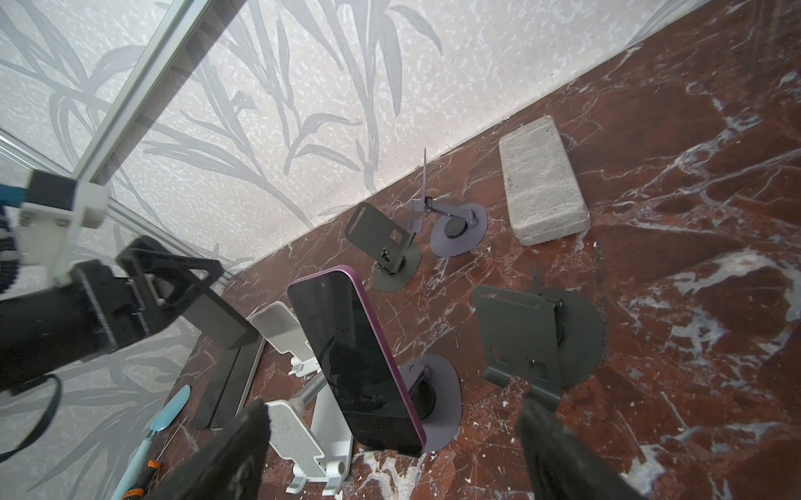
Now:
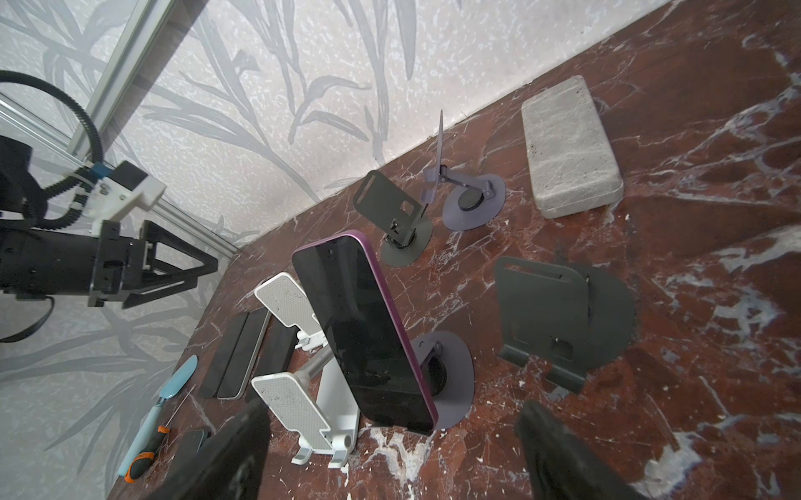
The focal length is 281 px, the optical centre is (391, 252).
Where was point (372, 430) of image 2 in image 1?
[365, 455]
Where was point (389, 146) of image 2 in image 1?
[380, 175]
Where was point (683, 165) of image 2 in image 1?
[640, 197]
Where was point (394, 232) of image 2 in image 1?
[384, 259]
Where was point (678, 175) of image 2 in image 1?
[636, 206]
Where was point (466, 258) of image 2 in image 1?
[452, 284]
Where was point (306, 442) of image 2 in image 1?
[301, 470]
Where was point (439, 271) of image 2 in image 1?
[427, 296]
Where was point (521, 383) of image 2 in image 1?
[504, 403]
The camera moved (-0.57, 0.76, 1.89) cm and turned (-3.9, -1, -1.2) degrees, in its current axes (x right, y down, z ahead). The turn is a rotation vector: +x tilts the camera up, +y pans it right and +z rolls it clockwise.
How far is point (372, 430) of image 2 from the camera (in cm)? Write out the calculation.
Match in image 1: (365, 455)
Lens distortion: small, but non-square pixels can throw off triangulation
Depth by eye ≈ 27.4 cm
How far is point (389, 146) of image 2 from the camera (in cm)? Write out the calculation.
Match in image 1: (380, 175)
Lens distortion: small
Corrected for the turn = (380, 175) rotated by (3.9, 1, 1.2) degrees = (387, 154)
Parallax in y = 154 − 146 = 8 px, too small to triangulate
Depth by eye ≈ 57.8 cm
